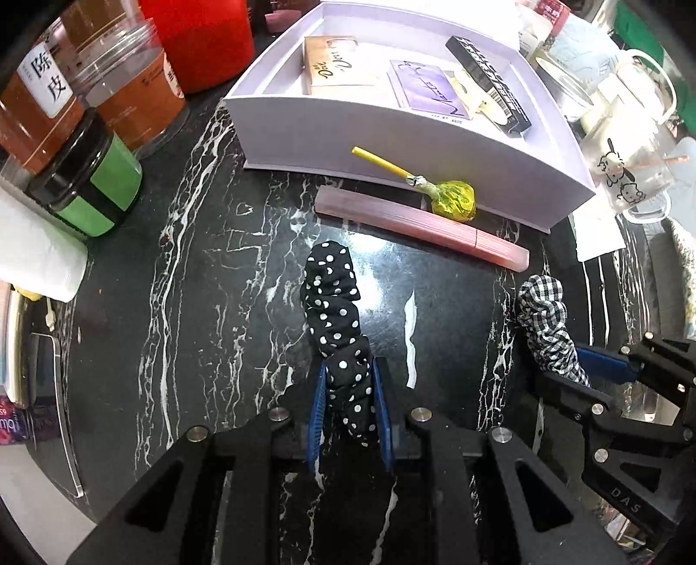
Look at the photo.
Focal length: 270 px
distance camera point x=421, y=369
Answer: 5.1 in, roughly.
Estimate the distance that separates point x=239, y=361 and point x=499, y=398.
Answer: Somewhere around 5.8 in.
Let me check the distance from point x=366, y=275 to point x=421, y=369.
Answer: They're about 2.2 in apart.
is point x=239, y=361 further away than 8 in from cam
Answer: no
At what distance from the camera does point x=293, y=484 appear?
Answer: The depth is 4.4 in.
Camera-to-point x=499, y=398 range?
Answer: Depth: 5.0 in.
